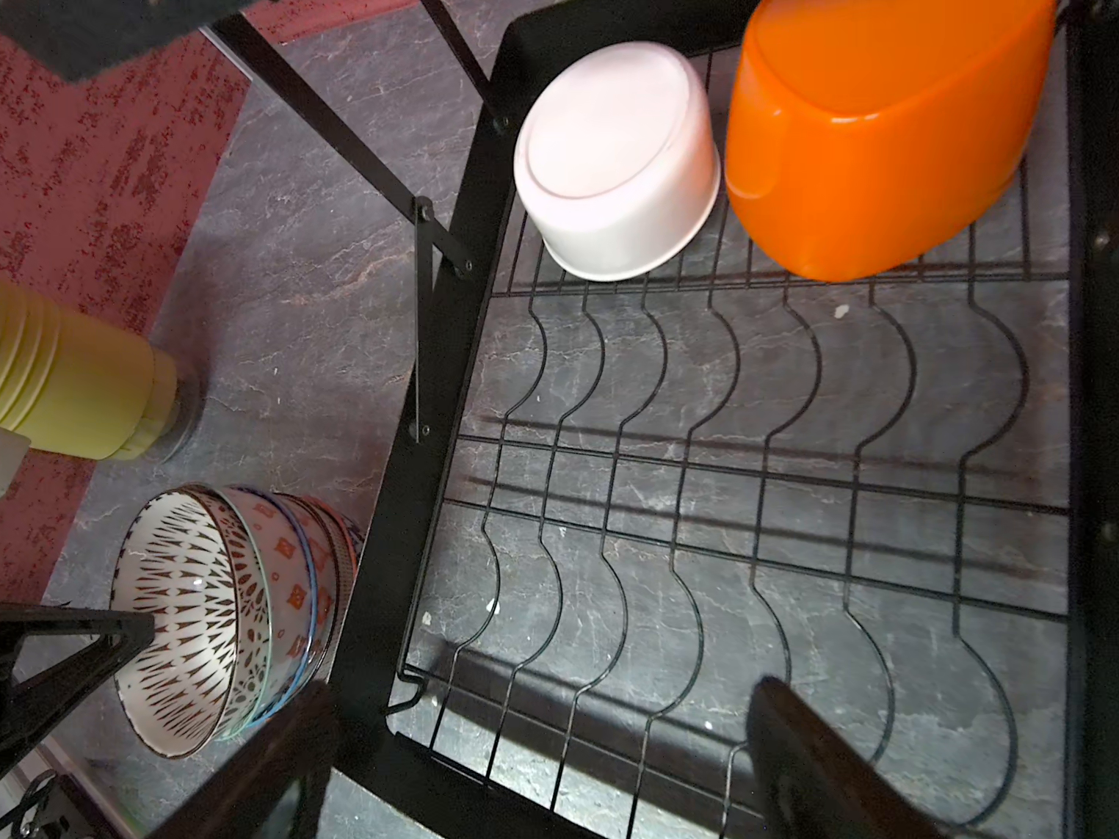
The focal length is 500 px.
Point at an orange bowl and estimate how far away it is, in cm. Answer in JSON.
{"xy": [882, 111], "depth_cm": 16.7}
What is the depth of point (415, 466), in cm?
27.9
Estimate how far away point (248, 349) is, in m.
0.465
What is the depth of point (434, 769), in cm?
25.1
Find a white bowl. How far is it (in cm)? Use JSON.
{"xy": [613, 154], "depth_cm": 24.3}
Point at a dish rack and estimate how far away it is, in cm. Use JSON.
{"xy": [726, 472], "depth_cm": 23.6}
